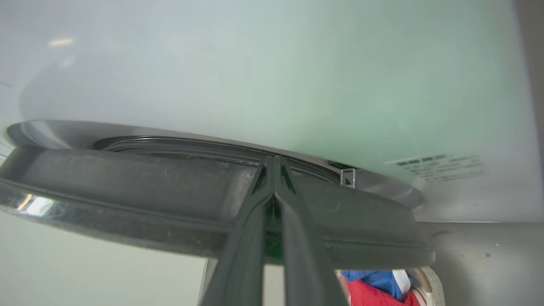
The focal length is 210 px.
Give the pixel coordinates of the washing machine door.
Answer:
(128, 182)

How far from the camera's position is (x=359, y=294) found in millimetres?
452

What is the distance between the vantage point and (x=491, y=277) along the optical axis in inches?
15.66

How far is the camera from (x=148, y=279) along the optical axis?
1.457 feet

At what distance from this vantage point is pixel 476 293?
1.336 ft

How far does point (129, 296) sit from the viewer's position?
42.4 centimetres

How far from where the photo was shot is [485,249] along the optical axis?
1.371 ft

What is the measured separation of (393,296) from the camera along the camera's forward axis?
0.397 metres

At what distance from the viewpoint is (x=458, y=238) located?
458mm

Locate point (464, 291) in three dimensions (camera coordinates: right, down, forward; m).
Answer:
(0.416, 0.302, 0.422)

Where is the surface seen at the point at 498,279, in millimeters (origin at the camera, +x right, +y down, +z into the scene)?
(459, 259, 389)
